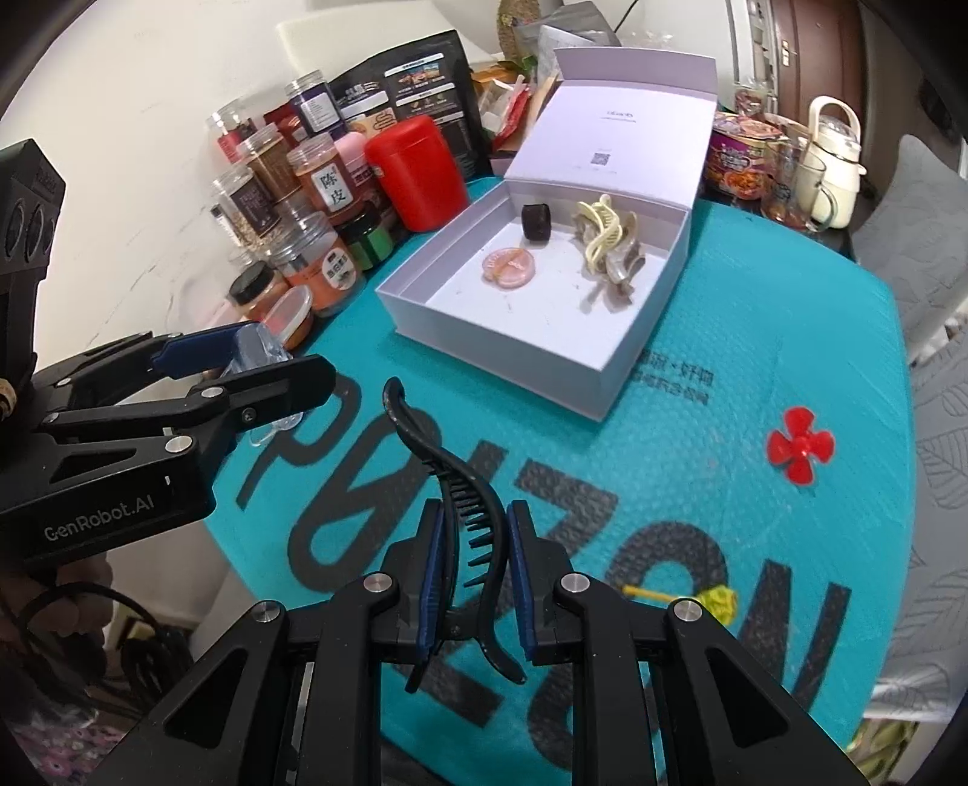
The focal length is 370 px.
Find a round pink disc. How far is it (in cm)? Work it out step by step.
Pixel: (509, 268)
Edges: (483, 272), (534, 265)
Size in pixels = sqrt((534 - 483)**2 + (272 - 265)**2) = 51 px
Actual size ~ 5.1 cm
Distance from the camera = focal length * actual size / size in pixels = 370 * 5.1 / 51 = 37.0 cm
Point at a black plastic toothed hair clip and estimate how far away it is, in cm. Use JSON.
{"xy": [469, 500], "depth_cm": 11.5}
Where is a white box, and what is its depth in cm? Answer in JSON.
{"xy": [627, 124], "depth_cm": 30.9}
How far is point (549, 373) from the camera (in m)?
0.250
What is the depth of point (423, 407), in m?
0.310
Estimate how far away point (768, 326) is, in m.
0.250
